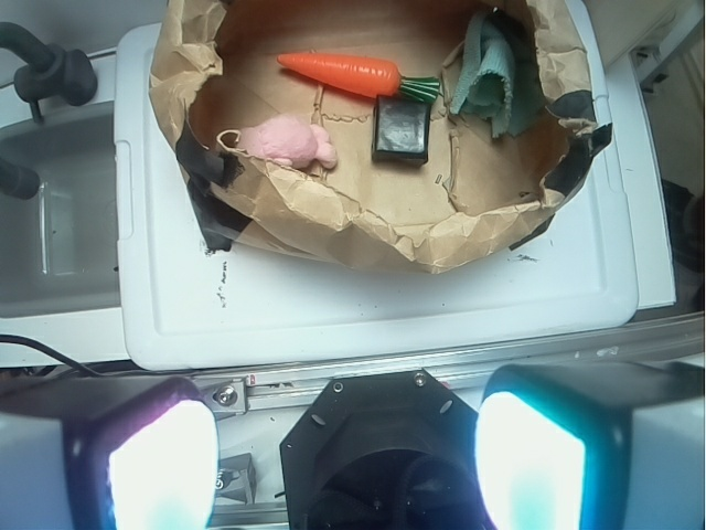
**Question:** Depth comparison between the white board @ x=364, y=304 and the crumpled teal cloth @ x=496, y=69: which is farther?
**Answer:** Looks like the white board.

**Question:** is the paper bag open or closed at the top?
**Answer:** The paper bag is open at the top.

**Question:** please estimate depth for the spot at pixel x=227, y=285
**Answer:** Roughly 28.5 cm.

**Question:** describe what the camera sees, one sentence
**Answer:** An open brown paper bag with black tape on it sits on a white plastic lid beside a sink, holding a toy carrot, a pink soft-looking toy, a small black block and a teal cloth, with parts of the gripper at the bottom of the frame.

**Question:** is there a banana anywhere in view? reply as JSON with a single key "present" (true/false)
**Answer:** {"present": false}

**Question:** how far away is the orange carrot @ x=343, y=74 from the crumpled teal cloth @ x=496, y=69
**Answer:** Close to 10.9 cm.

